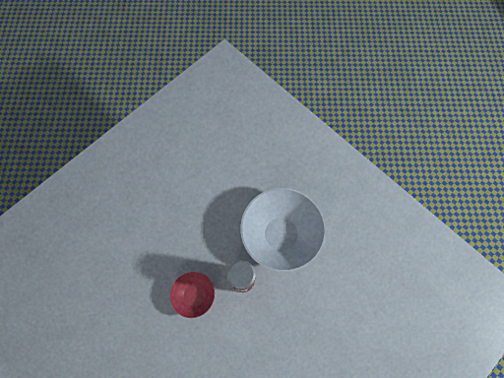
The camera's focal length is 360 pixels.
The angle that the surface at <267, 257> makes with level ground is 49°.
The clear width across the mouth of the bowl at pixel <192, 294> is 9.2 centimeters.
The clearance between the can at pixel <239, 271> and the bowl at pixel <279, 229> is 1.7 centimeters.
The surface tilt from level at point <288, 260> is 48°.
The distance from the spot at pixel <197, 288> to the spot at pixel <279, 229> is 22.5 centimeters.
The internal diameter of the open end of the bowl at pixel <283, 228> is 17.6 centimeters.
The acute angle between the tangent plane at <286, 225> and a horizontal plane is 1°.
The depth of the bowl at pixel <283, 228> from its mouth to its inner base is 5.8 centimeters.
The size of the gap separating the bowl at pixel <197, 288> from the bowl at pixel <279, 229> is 10.1 centimeters.
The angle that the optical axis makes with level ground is 71°.
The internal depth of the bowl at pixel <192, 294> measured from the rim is 2.8 centimeters.
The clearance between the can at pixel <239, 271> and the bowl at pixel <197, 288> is 3.6 centimeters.
